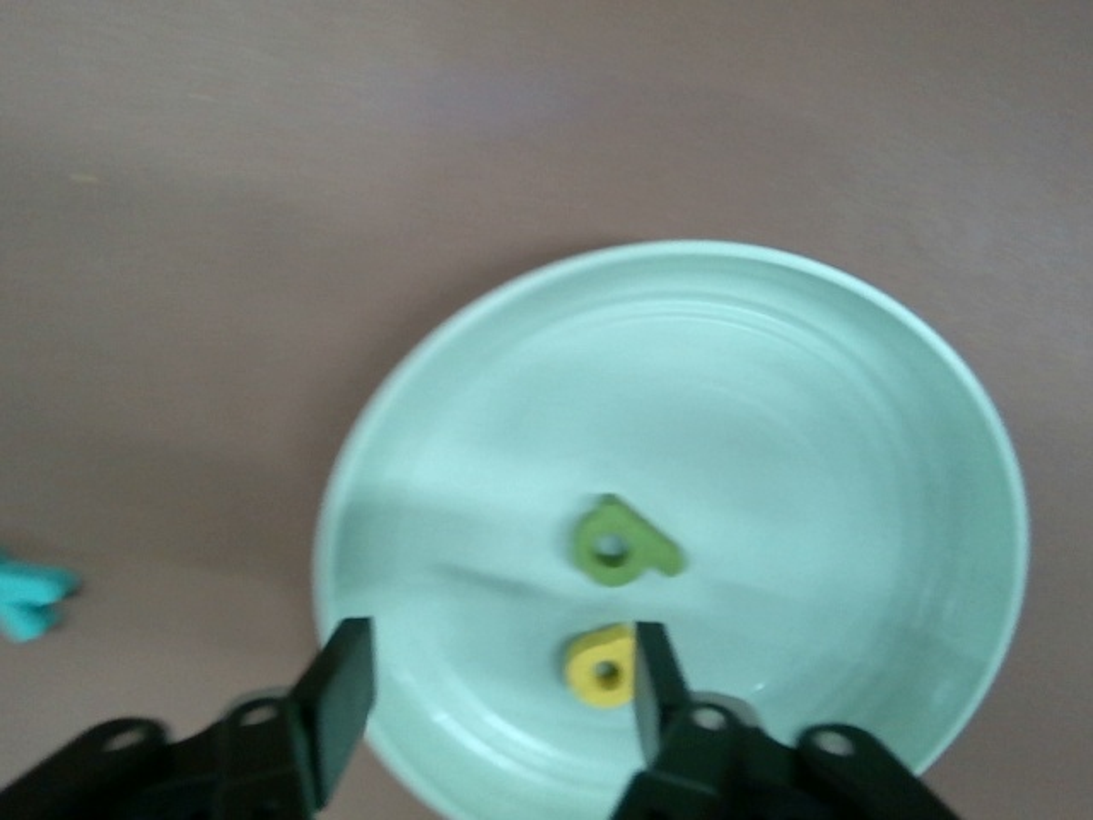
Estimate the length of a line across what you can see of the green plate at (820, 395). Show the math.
True size ≈ 19.5 cm
Opposite edges: (315, 576), (1019, 474)
Size in pixels = √((1019 − 315)² + (576 − 474)²) = 711 px
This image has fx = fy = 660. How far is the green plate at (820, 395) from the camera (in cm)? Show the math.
Depth = focal length × true size ÷ size in pixels = 660 × 19.5 ÷ 711 = 18.1 cm
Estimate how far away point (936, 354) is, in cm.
17.2
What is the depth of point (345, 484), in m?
0.177
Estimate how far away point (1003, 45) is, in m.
0.176
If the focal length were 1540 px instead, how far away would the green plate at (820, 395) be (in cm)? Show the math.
Depth = focal length × true size ÷ size in pixels = 1540 × 19.5 ÷ 711 = 42.2 cm
